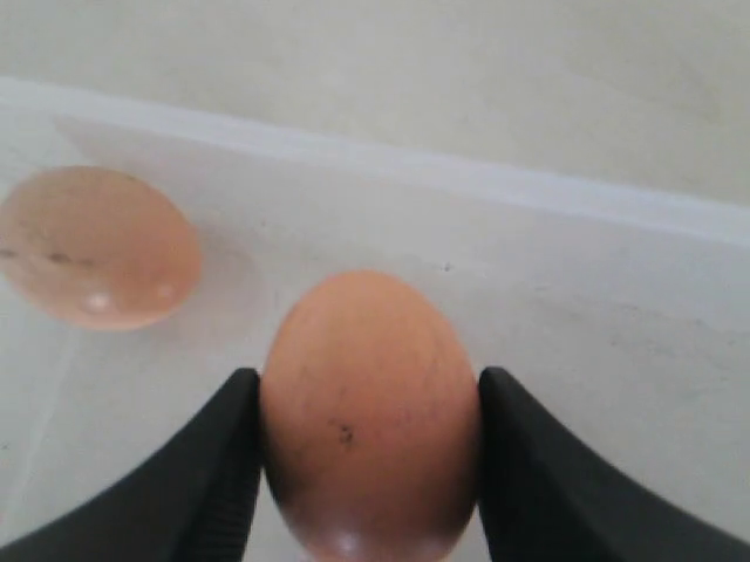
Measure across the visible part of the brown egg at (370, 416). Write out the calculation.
True size ≈ 3.9 cm
Edges: (263, 416), (479, 416)
Apparent size = 479 − 263 = 216 px
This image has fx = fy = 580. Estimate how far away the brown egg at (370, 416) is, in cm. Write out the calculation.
Depth = focal length × true size / apparent size = 580 × 3.9 / 216 = 10.5 cm
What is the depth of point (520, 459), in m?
0.093
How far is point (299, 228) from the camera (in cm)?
18.2
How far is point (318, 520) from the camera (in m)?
0.097
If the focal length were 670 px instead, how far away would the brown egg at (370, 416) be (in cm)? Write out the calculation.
Depth = focal length × true size / apparent size = 670 × 3.9 / 216 = 12.1 cm
